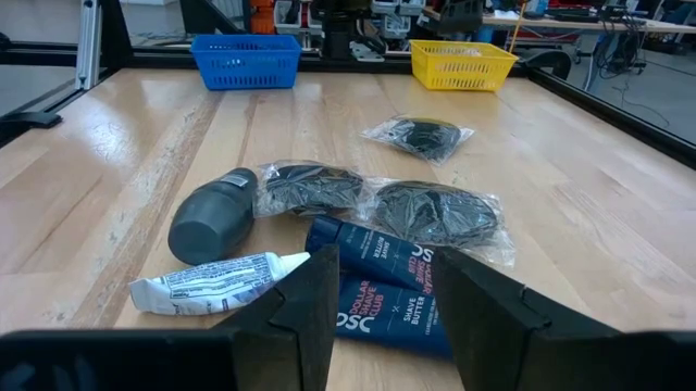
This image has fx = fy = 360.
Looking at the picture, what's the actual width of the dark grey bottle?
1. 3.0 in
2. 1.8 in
2.
